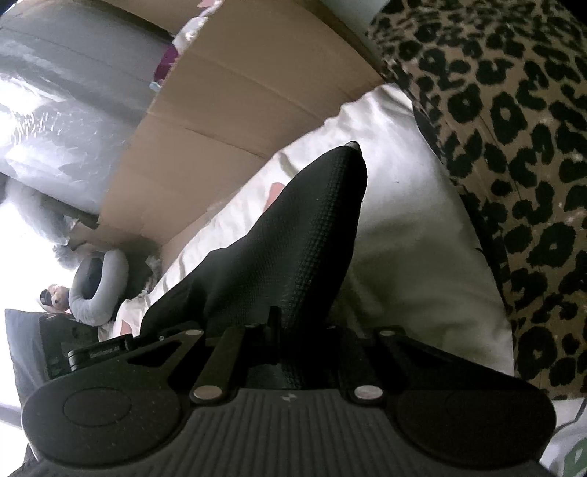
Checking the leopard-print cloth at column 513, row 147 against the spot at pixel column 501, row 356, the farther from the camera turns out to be the spot at pixel column 501, row 356.
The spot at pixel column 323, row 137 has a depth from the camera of 0.297 metres.
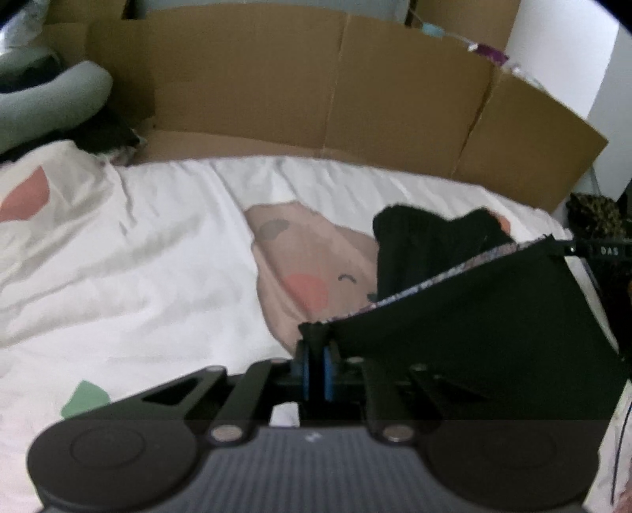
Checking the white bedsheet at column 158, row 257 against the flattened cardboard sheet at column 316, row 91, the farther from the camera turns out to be the flattened cardboard sheet.
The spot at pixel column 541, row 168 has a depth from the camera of 0.338 metres.
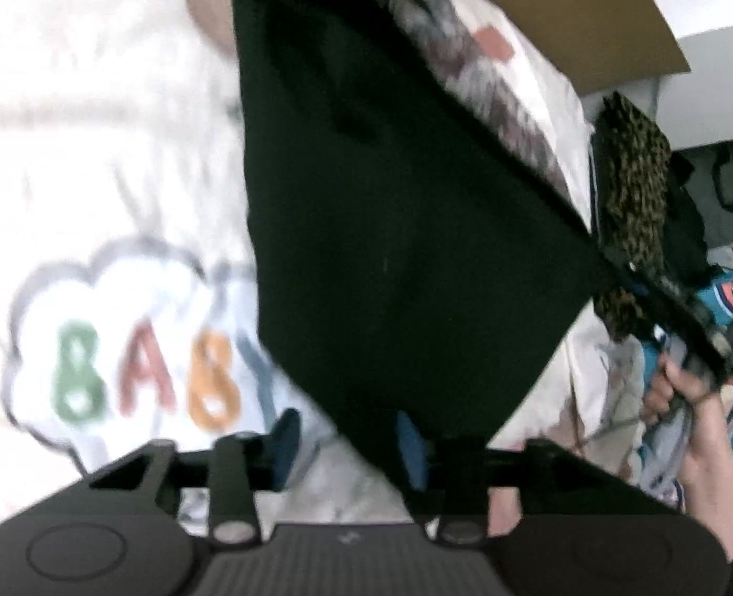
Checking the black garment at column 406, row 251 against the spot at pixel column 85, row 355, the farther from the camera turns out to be the black garment at column 406, row 251.
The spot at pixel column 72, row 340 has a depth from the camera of 0.133 metres.
